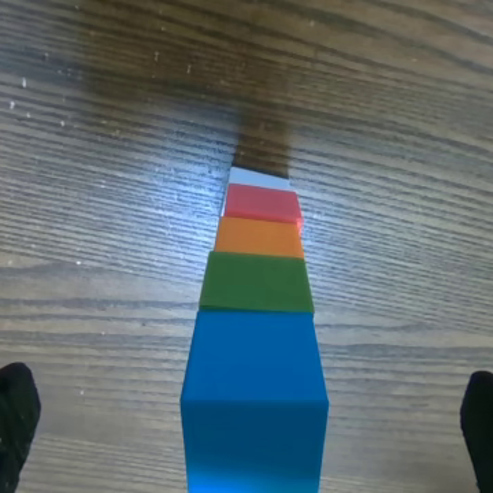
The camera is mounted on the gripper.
Operator: Would you say the blue cube at (255, 390) is less than 30 mm from the gripper's fingertips?
Robot: Yes
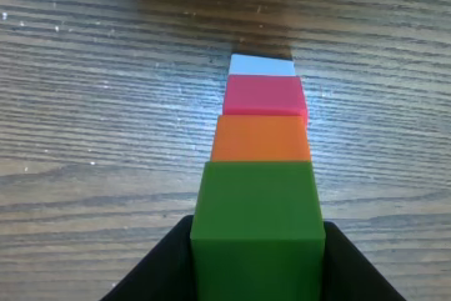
Operator: Would you say the red cube at (264, 96) is less than 63 mm from the gripper's fingertips?
Robot: Yes
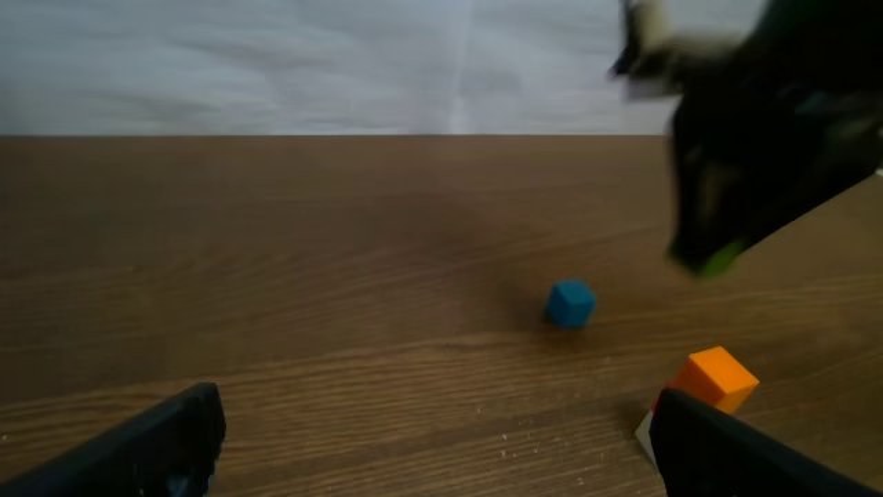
Operator: Would you say the blue cube at (569, 303) is less than 100 mm from the gripper's fingertips?
Robot: No
